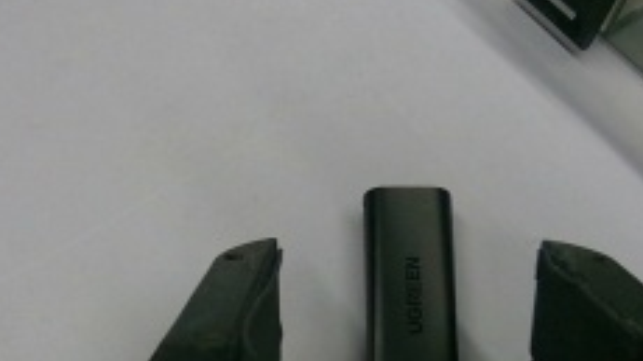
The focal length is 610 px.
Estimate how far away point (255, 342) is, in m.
0.075
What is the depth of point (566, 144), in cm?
14.3
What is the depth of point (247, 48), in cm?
15.3
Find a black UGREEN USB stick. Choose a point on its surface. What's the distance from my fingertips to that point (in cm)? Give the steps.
Where the fingertips would meet: pixel (404, 286), depth ≈ 11.2 cm
Black UGREEN USB stick: pixel (412, 337), depth ≈ 11.3 cm
Forward = object depth - fingertip depth = 11.3 - 11.2 = 0.1 cm
Right of the fingertips ≈ 0.1 cm
Down from the fingertips ≈ 0.9 cm
Straight-line distance = √(forward² + right² + down²) = √(0.1² + 0.1² + 0.9²) = 0.9 cm
